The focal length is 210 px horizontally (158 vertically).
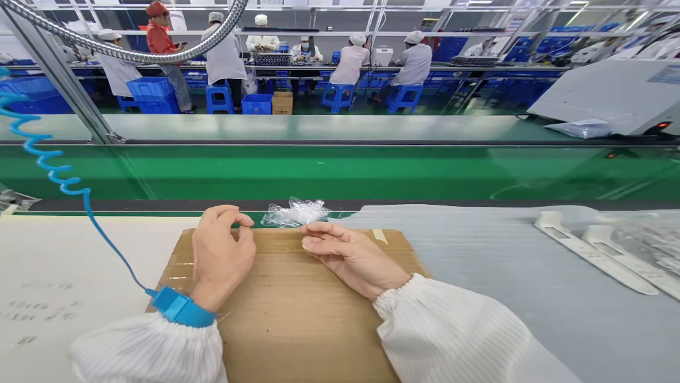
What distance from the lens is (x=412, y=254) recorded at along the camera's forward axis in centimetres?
37.3

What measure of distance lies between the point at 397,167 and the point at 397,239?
968 mm

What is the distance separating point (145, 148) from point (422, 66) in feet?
13.074

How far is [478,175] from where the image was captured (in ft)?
4.373

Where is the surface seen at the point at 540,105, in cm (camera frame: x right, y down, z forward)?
(84.8, -52.4, 124.5)

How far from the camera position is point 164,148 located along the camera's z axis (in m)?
0.600

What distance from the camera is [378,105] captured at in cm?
447.4

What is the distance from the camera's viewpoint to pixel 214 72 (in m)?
2.303

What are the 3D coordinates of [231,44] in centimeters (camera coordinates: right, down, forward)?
(-126.4, -238.4, 209.2)

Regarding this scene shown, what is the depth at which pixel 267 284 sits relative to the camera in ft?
0.864

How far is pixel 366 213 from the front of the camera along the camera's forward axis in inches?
16.90

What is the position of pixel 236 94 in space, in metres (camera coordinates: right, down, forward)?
(-1.563, -2.026, 2.789)

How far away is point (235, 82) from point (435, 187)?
3216 millimetres

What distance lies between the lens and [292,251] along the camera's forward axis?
0.312m

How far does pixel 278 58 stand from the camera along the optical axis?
9.899 feet
